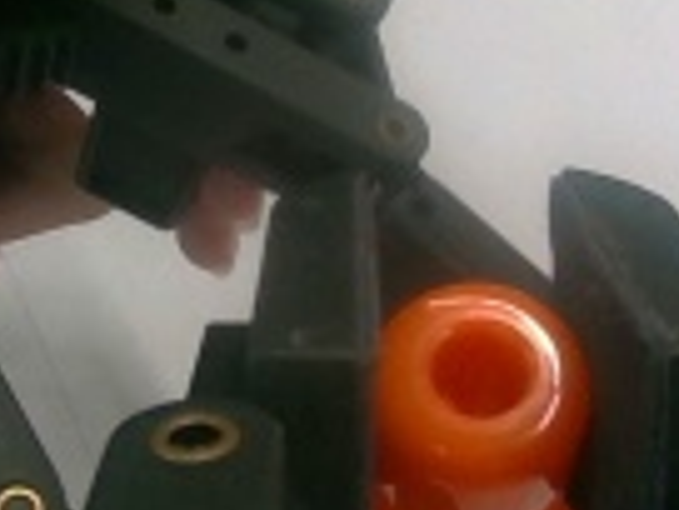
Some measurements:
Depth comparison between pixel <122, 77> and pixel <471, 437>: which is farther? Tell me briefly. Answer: Pixel <122, 77>, by depth.
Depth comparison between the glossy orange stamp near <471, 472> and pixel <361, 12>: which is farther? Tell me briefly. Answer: Pixel <361, 12>, by depth.
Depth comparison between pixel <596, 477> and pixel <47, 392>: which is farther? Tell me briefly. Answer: Pixel <47, 392>, by depth.
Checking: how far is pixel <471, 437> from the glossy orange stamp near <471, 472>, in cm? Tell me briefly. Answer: Looks like 0.3 cm.
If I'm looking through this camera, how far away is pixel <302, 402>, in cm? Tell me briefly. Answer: Around 7.3 cm.
